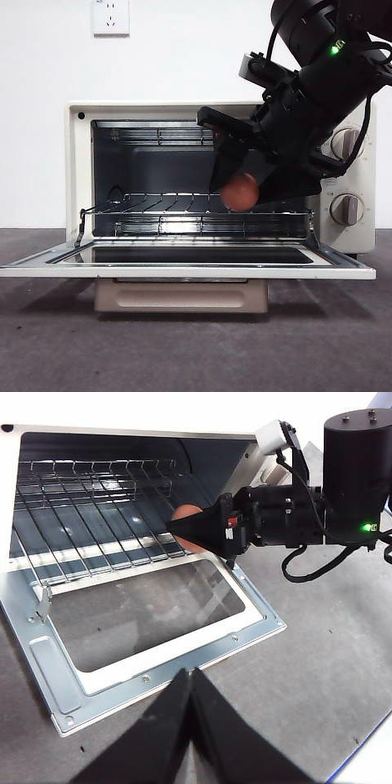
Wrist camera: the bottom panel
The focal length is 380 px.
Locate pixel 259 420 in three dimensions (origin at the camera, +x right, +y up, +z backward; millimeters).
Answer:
(67, 178, -404)

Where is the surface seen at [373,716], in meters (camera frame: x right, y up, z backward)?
(0.231, -0.168, -0.497)

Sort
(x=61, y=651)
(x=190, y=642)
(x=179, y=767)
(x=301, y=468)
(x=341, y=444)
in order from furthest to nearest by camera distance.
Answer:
(x=190, y=642) → (x=301, y=468) → (x=61, y=651) → (x=341, y=444) → (x=179, y=767)

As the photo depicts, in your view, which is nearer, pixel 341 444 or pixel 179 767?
pixel 179 767

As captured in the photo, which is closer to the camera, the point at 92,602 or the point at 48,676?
the point at 48,676

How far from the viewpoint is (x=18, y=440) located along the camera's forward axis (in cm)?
25.3

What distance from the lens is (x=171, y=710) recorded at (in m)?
0.092

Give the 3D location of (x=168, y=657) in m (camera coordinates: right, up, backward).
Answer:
(-0.027, -0.068, -0.371)

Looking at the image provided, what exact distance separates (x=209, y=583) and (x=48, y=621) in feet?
0.801

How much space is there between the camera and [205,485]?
50.4cm

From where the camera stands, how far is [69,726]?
290 millimetres

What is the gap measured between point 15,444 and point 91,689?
19.7cm

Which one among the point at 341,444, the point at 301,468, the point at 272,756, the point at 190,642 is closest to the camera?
the point at 272,756

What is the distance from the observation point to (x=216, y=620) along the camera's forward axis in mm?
489

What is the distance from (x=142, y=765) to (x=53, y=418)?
25.2cm

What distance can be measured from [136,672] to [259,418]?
29.1cm

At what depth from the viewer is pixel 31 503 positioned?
1.499 ft

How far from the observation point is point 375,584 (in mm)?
718

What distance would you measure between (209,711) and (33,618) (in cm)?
28.9

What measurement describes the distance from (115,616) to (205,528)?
0.142 metres

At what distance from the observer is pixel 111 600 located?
440 mm

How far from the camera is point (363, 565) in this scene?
0.748 metres

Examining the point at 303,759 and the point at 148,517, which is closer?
the point at 303,759
